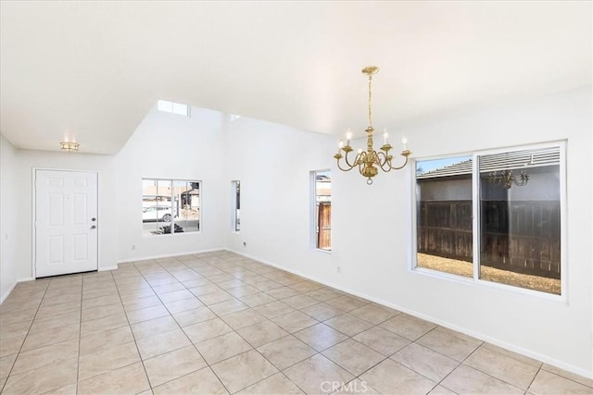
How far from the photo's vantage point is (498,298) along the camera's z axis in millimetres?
2949

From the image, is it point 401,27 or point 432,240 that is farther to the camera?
point 432,240

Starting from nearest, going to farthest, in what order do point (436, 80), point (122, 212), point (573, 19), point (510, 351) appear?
point (573, 19) → point (436, 80) → point (510, 351) → point (122, 212)

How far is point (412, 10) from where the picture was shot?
143cm

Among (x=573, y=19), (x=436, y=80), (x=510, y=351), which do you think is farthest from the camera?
(x=510, y=351)

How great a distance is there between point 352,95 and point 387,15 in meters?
1.14

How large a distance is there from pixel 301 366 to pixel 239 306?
5.31 feet

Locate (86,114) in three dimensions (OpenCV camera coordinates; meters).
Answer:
(-2.32, -0.92, 3.16)

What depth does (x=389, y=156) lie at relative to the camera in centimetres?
239

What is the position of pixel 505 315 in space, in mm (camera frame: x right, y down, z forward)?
(2114, 1200, 2889)

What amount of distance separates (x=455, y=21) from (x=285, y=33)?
91cm

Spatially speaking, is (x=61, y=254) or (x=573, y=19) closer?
(x=573, y=19)

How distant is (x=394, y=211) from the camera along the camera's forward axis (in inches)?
152

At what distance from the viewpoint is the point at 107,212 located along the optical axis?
595 cm

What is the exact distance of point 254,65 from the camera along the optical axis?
199cm

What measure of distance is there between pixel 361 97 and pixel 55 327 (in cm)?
424

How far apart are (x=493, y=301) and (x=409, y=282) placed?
3.08 feet

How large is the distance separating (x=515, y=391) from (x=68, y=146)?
6.42 meters

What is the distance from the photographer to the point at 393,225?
388 cm

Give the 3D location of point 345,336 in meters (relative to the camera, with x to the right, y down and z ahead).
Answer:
(0.53, 1.51, 3.11)

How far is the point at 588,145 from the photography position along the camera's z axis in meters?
2.43

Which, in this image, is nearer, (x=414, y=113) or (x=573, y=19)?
(x=573, y=19)

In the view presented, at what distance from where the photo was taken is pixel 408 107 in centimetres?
293
